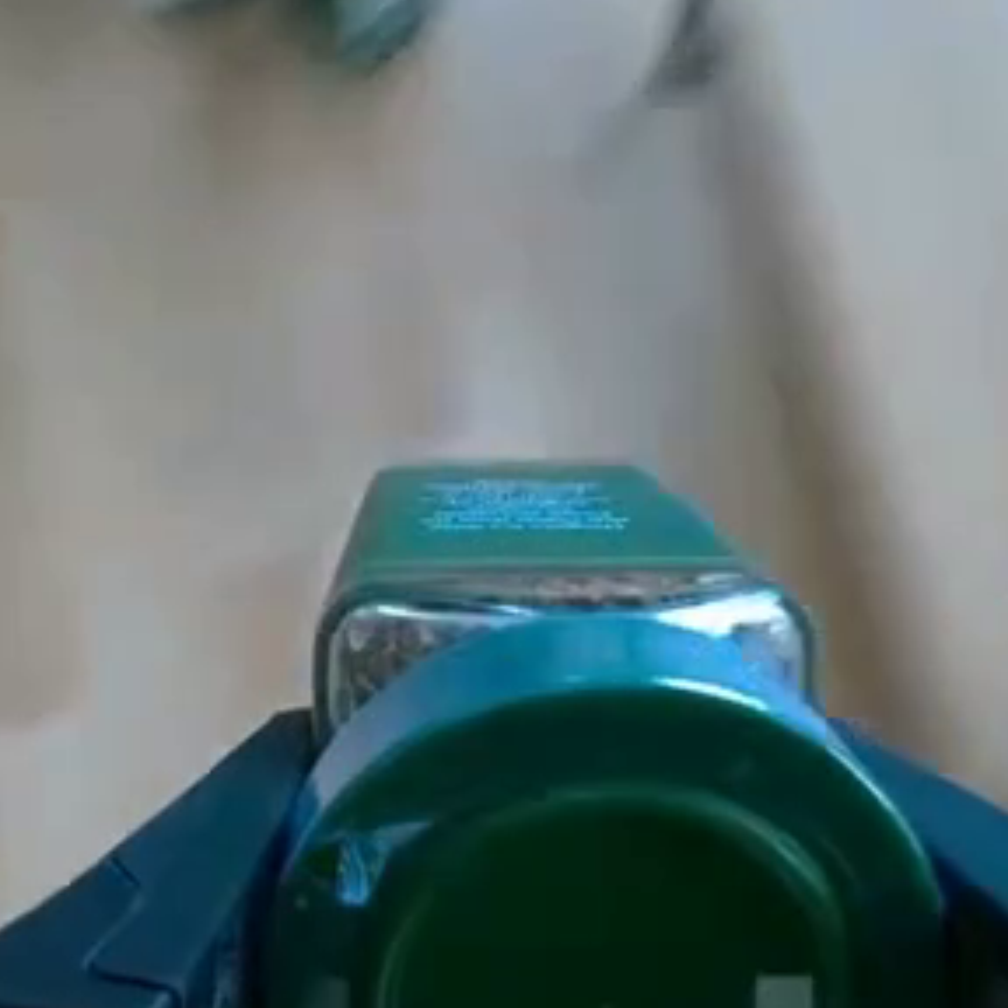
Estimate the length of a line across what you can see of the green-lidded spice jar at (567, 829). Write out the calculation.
Physical size ≈ 3.8 cm
Edge pixels: (299, 829), (908, 829)
Apparent size = 908 - 299 = 609 px
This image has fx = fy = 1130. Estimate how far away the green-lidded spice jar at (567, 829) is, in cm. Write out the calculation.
Distance = focal length × physical size / apparent size = 1130 × 3.8 / 609 = 7.1 cm
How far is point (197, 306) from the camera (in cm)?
34.7
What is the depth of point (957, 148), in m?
0.316
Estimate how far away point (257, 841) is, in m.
0.077
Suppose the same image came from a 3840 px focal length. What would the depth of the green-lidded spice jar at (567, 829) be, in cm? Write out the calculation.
Distance = focal length × physical size / apparent size = 3840 × 3.8 / 609 = 24.0 cm
